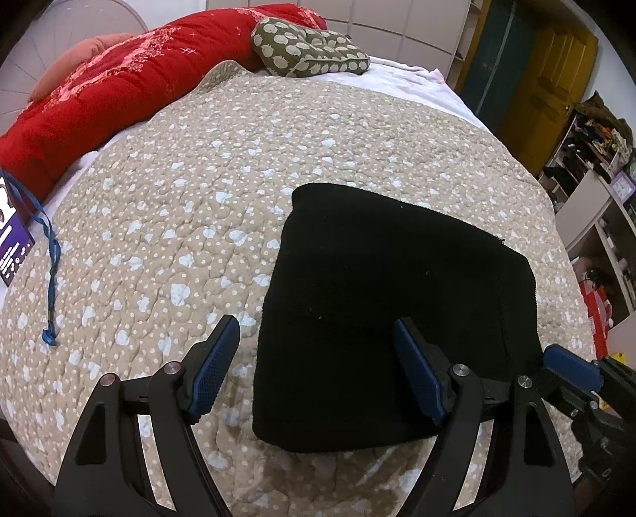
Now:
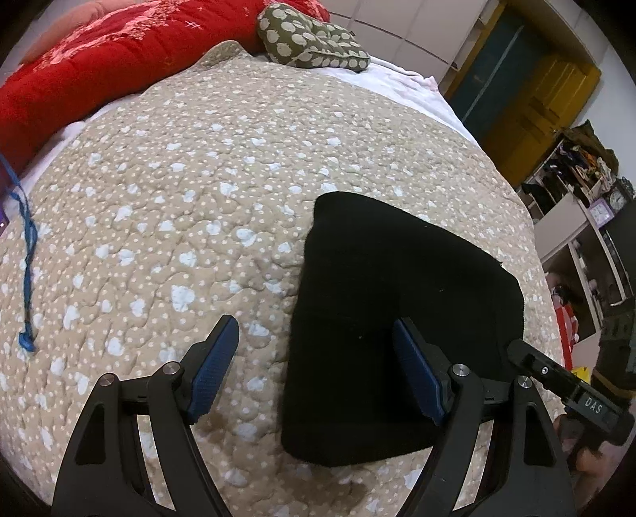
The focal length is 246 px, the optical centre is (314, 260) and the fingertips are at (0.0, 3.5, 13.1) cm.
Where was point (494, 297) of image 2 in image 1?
[502, 282]
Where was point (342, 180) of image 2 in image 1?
[335, 177]
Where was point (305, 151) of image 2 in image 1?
[299, 155]
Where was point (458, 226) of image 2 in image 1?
[464, 212]
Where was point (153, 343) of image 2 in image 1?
[153, 333]
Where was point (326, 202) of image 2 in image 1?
[302, 193]
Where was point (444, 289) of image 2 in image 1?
[431, 272]
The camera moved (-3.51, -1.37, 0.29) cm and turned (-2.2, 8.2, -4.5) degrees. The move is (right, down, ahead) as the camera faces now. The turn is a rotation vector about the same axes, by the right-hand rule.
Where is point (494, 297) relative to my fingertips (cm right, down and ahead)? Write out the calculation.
In image 1: (502, 282)
Lens distortion: too large to triangulate
Depth by eye ≈ 15.4 cm
Right of the camera ≈ 14.2 cm
Down from the camera ≈ 3.0 cm
From the fingertips = (right, down, depth) - fingertips = (14.2, 3.0, 15.4) - (0.0, 3.5, 13.1) = (14.2, -0.5, 2.3) cm
If I closed now, would that point be between the fingertips? no
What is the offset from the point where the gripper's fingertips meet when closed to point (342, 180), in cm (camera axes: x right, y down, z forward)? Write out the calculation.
In image 1: (335, 177)
Lens distortion: small
With the camera's turn undone = (335, 177) rotated by (2.2, -8.2, 4.5) degrees = (307, 167)
Disparity in x = 307 - 342 = -35 px
Pixels from centre = 307 - 314 = -7 px
Depth = (focal length * move right - pixels from centre * move ahead) / disparity = (246 * (-3.51) - (-7) * 0.29) / (-35) = (-863.46 - (-2.03)) / (-35) = -861.43 / (-35) = 24.6 cm
Right of the camera ≈ 2.8 cm
Down from the camera ≈ -8.3 cm
From the fingertips = (right, down, depth) - fingertips = (2.8, -8.3, 24.6) - (0.0, 3.5, 13.1) = (2.8, -11.8, 11.5) cm
If I closed now, would that point be between the fingertips? no
